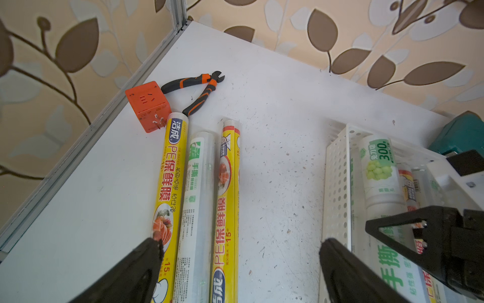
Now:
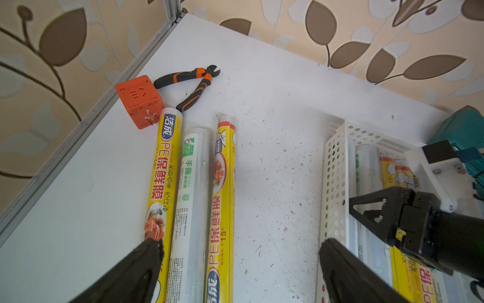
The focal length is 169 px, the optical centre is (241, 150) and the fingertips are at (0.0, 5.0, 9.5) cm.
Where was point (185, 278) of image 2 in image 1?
[192, 277]
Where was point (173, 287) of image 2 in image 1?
[180, 286]
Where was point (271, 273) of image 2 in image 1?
[275, 274]
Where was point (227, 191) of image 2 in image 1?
[232, 193]
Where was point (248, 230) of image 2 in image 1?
[252, 231]
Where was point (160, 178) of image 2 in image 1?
[168, 180]
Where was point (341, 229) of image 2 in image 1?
[342, 231]
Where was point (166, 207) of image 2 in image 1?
[173, 208]
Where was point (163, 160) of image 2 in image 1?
[170, 163]
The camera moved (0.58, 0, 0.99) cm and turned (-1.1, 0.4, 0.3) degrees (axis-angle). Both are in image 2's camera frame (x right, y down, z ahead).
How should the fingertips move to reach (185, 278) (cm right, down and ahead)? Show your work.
Match in image 1: (192, 277)
Lens distortion: small
Without the rotation = (192, 277) rotated by (1.1, -0.4, -0.3) degrees = (192, 272)
Shift in x = 192 − 185 = 7 px, too small to triangulate
Depth ≈ 21.5 cm
Right of the camera ≈ -7.2 cm
Down from the camera ≈ 15.2 cm
Offset = (right, down, depth) − fingertips = (-7.2, 15.2, 21.5) − (0.0, 5.0, 9.5) = (-7.2, 10.2, 12.0) cm
Would closing now pinch that exact spot? no
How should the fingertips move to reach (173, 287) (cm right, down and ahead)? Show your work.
Match in image 1: (180, 286)
Lens distortion: small
Without the rotation = (180, 286) rotated by (1.1, -0.4, -0.3) degrees = (180, 281)
Shift in x = 180 − 173 = 7 px, too small to triangulate
Depth ≈ 21.2 cm
Right of the camera ≈ -8.6 cm
Down from the camera ≈ 16.1 cm
Offset = (right, down, depth) − fingertips = (-8.6, 16.1, 21.2) − (0.0, 5.0, 9.5) = (-8.6, 11.1, 11.7) cm
Would closing now pinch that exact spot? no
